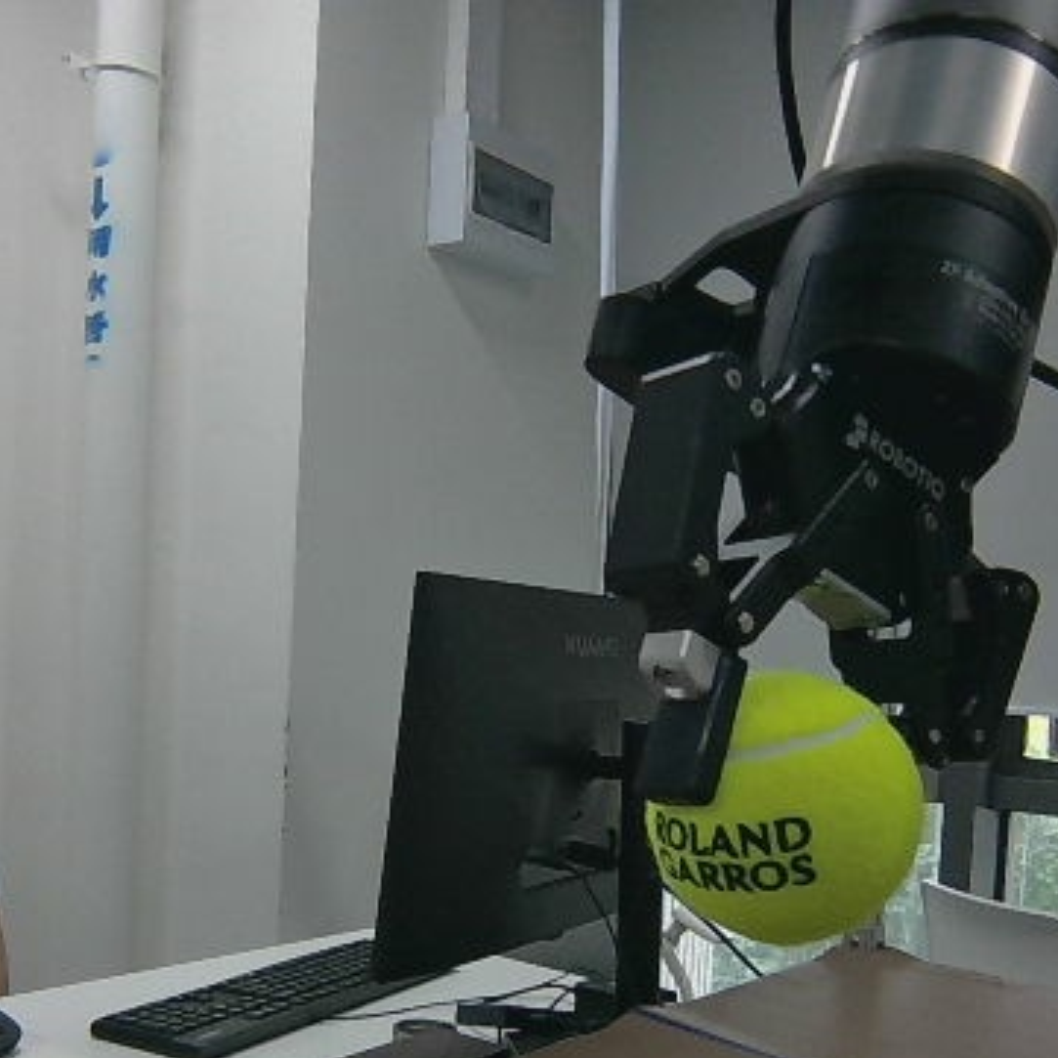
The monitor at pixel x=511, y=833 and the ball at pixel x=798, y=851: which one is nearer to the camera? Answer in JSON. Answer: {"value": "ball"}
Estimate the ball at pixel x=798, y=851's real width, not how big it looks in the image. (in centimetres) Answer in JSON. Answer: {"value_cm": 5.3}
